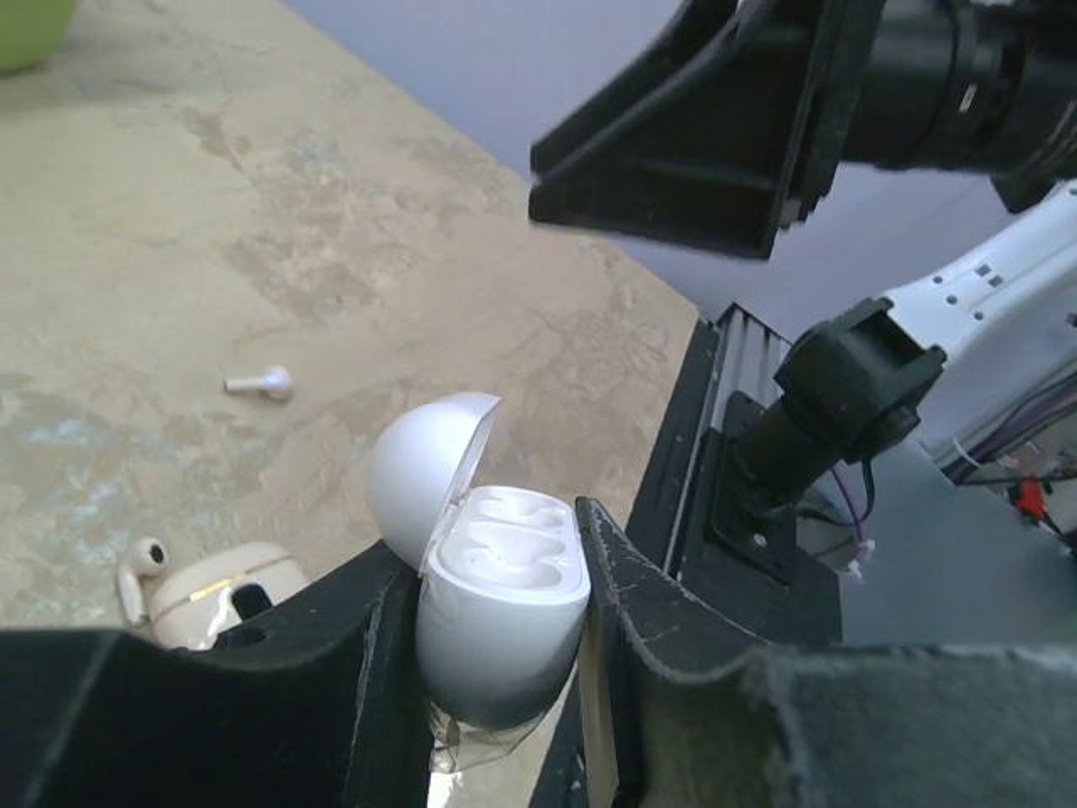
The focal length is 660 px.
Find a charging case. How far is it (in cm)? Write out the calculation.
Location: (495, 551)
Edge pixels: (439, 401), (534, 717)
Size in pixels = √((534 - 439)² + (717 - 401)²) = 330 px
True size ≈ 5.2 cm
Distance from the camera = focal length · true size / size in pixels = 660 · 5.2 / 330 = 10.4 cm
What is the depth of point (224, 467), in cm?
29.0
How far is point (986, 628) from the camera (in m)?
0.537
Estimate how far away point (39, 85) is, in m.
0.397
